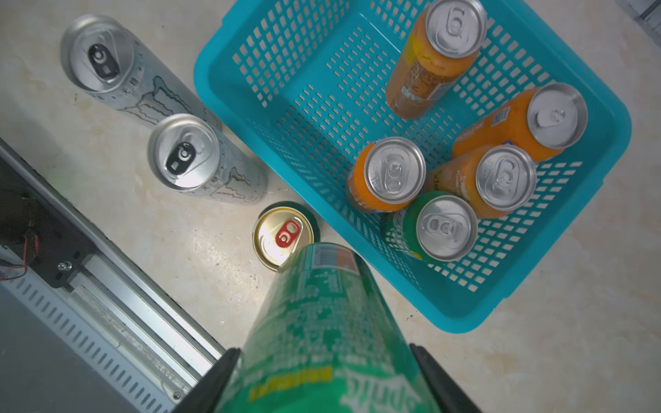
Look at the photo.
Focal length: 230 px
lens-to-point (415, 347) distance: 8.9 centimeters
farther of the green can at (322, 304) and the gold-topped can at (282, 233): the gold-topped can
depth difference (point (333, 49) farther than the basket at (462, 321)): 9.1 centimeters
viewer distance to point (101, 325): 31.3 centimeters
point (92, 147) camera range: 31.6 centimeters
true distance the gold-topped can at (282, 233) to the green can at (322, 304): 13.8 centimeters
